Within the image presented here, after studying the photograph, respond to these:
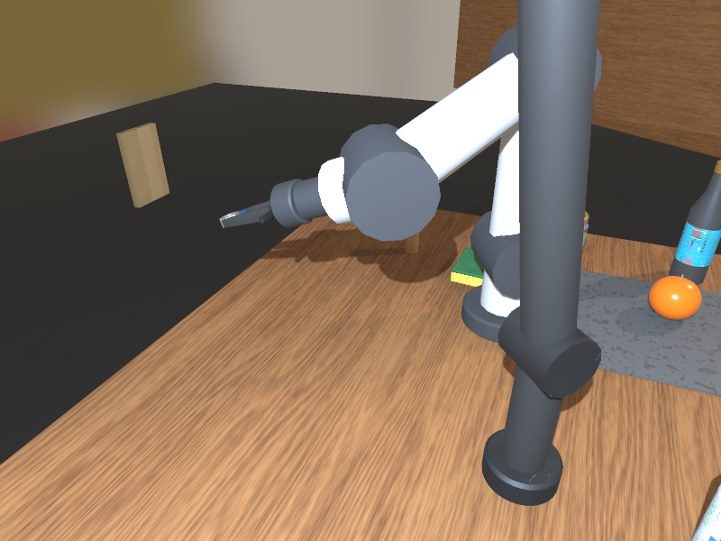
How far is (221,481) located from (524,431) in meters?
0.355

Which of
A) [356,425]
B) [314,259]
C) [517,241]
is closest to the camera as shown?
[356,425]

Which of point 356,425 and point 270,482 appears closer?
point 270,482

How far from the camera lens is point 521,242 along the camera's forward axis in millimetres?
447

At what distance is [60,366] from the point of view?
1.772 meters

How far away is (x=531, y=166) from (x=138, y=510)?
1.805 ft

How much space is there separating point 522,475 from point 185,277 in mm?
1974

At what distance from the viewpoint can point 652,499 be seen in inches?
23.07

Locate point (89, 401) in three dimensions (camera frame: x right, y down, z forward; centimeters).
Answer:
(-38.4, 18.6, 72.6)

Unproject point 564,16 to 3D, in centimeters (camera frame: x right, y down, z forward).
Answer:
(13.0, -16.1, 32.5)

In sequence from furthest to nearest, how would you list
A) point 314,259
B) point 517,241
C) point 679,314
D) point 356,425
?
point 314,259 → point 679,314 → point 517,241 → point 356,425

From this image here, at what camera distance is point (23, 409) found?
1597 millimetres

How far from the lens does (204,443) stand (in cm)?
66.1

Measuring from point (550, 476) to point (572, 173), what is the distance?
0.359m

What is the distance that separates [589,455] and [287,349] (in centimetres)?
45.5

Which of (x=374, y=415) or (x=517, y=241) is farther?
(x=517, y=241)

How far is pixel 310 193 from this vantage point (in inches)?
25.08

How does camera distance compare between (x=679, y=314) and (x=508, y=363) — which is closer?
(x=508, y=363)

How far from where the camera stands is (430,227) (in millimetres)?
1209

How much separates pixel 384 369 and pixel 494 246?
0.250 meters

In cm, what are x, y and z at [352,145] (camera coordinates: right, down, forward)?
(-0.9, -14.8, 60.9)

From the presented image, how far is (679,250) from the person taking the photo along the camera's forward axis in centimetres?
97.7

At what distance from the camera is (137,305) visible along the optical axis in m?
2.096
